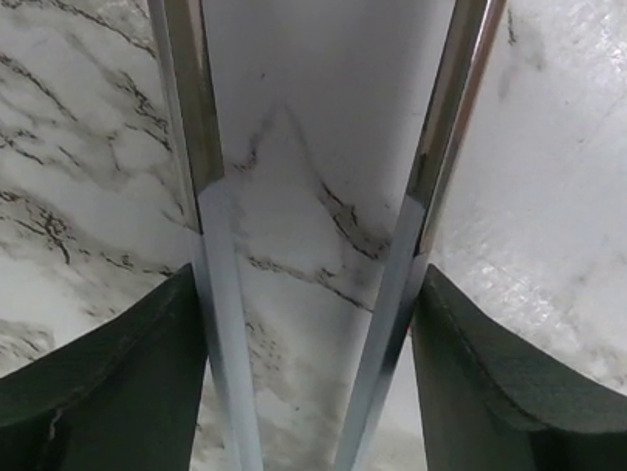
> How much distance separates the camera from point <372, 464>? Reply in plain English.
It's 188 millimeters away.
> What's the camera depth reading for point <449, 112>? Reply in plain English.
131 millimeters or so.
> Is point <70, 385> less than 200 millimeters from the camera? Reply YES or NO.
YES.
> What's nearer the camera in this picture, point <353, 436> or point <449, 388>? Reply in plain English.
Looks like point <449, 388>.
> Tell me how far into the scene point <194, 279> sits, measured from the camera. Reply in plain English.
Approximately 136 millimeters.
